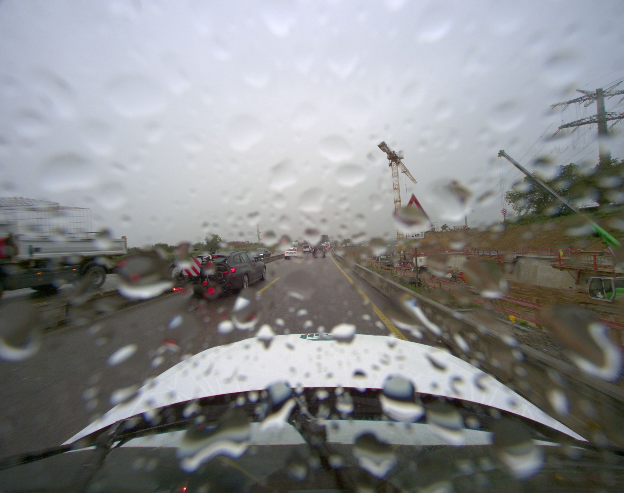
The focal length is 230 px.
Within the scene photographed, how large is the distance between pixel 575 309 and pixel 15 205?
34373mm

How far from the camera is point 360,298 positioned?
7.20 metres

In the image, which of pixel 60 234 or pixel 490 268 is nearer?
pixel 60 234

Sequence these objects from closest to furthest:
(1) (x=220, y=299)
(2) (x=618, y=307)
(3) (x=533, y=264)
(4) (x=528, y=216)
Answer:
(1) (x=220, y=299) → (2) (x=618, y=307) → (3) (x=533, y=264) → (4) (x=528, y=216)

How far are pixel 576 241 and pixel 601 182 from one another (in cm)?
2351

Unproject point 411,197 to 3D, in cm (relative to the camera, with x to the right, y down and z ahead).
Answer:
(298, -148, 732)

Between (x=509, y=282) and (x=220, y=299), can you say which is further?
(x=509, y=282)

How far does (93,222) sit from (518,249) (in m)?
56.6

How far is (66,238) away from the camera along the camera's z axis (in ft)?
28.9

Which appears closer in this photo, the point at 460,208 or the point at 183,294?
the point at 183,294

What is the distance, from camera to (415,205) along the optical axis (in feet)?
22.3

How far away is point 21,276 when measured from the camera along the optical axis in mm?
7374

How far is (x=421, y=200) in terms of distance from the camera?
679 centimetres

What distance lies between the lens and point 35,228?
27.1 feet

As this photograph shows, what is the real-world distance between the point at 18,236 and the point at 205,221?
6.72 m

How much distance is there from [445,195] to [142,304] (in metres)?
8.58

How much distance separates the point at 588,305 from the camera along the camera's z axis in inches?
736

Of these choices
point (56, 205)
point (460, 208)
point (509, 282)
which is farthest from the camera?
point (509, 282)

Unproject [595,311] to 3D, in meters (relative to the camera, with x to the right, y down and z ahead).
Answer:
(21.71, 5.10, 18.14)

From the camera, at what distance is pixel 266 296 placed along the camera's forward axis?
7.21 metres

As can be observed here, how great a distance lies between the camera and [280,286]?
9.01 meters

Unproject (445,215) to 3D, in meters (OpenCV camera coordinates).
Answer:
(3.90, -0.89, 7.03)

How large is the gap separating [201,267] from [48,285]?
7016mm
